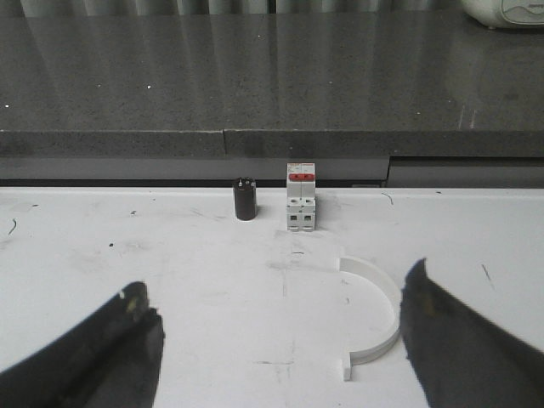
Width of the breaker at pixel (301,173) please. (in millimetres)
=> Approximately 34 millimetres.
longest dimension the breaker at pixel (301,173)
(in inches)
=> Maybe 3.3 inches.
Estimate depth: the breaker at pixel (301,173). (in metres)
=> I'd say 0.510 metres.
